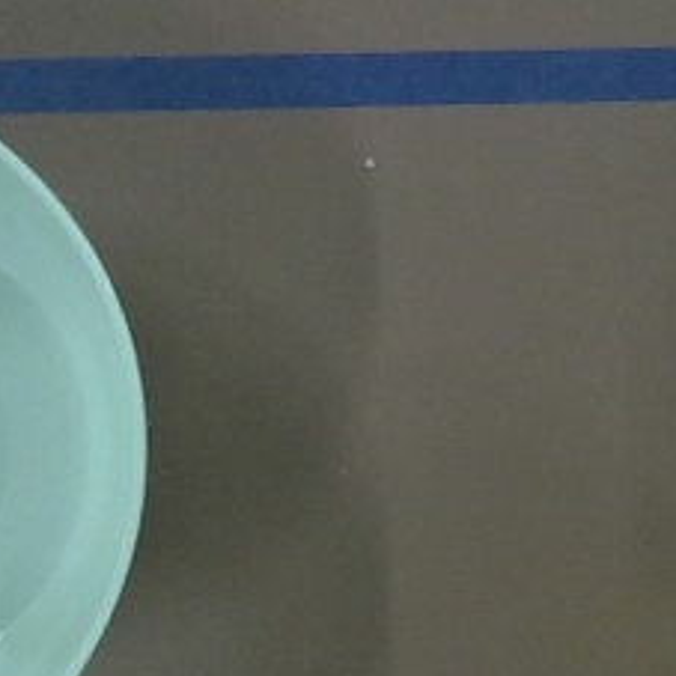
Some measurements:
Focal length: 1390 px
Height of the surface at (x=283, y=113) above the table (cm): 0.0
